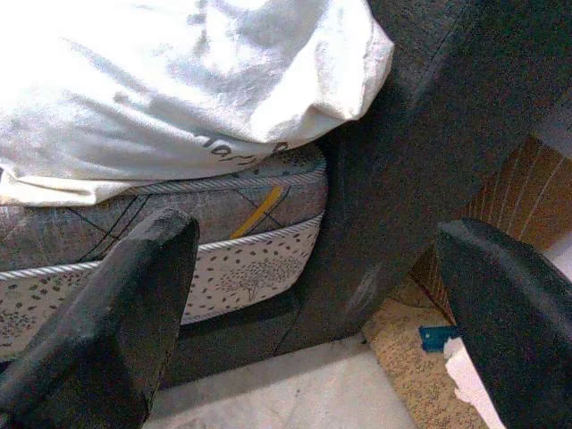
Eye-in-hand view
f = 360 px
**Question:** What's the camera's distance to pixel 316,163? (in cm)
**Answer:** 40.7

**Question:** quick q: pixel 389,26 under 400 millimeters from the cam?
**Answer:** yes

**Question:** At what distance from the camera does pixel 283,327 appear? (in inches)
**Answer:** 23.0

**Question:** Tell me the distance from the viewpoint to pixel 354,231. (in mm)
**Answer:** 430

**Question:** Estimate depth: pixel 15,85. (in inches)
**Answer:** 9.8

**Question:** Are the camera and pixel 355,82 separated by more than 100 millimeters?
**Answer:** yes

